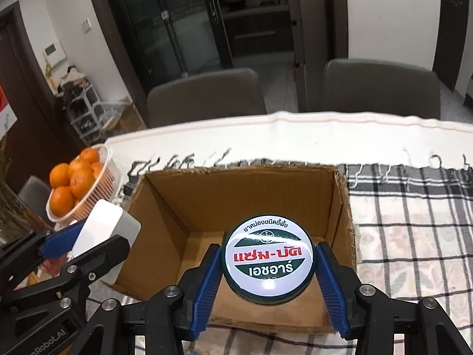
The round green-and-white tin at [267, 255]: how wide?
The round green-and-white tin at [267, 255] measures 46 millimetres across.

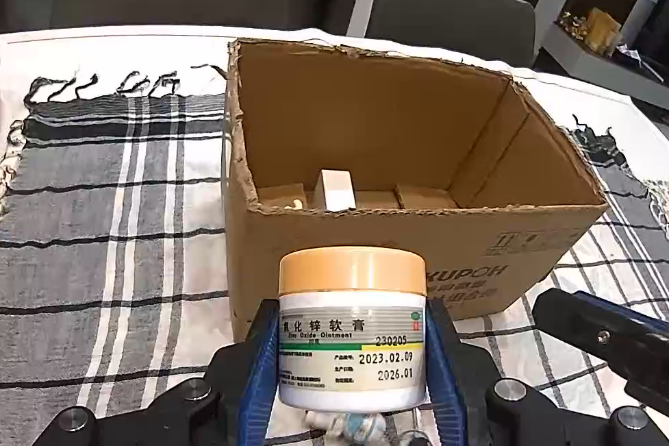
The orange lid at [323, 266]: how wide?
The orange lid at [323, 266] measures 10 millimetres across.

